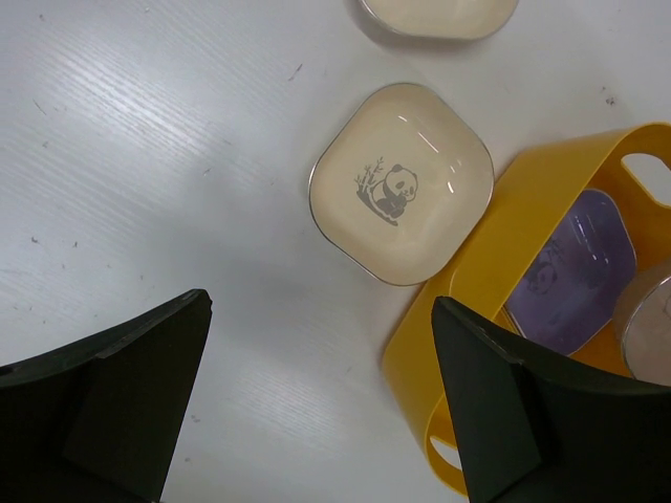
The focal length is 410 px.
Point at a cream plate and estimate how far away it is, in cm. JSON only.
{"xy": [402, 183], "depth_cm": 36.2}
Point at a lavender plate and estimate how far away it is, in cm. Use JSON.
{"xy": [564, 298], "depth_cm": 39.9}
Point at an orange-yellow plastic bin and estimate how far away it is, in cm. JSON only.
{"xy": [543, 180], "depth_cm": 31.7}
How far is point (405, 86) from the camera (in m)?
0.313
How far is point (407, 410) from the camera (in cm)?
31.6
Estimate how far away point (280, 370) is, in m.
0.367
